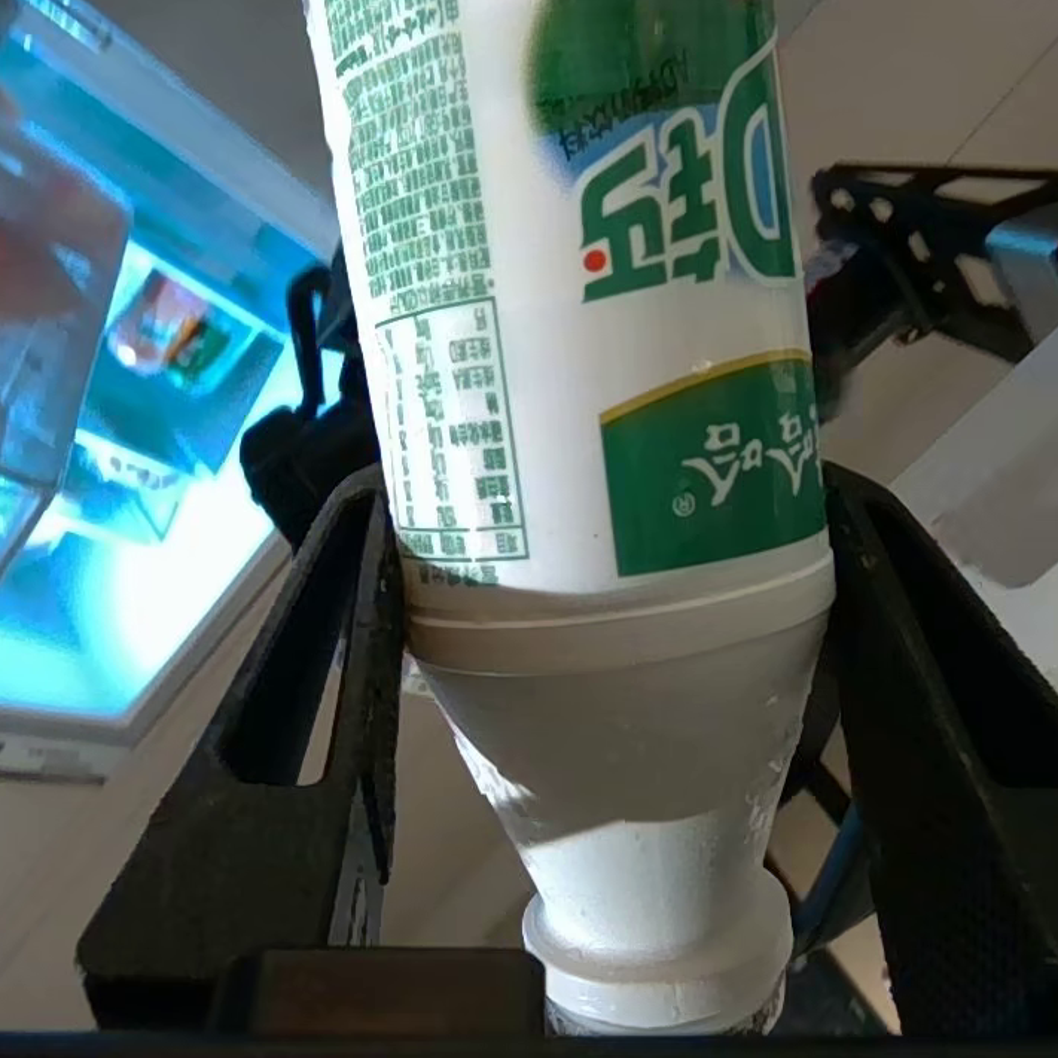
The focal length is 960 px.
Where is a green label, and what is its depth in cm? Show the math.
Pixel: (712, 445)
Edge pixels: (699, 375), (730, 559)
Size in pixels = √((730 − 699)² + (559 − 375)²) = 187 px
Physical size ≈ 1.7 cm
Distance = focal length × physical size ÷ size in pixels = 960 × 1.7 ÷ 187 = 8.7 cm
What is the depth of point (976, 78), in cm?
129.5
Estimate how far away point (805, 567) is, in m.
0.09
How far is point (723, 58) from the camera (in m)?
0.09
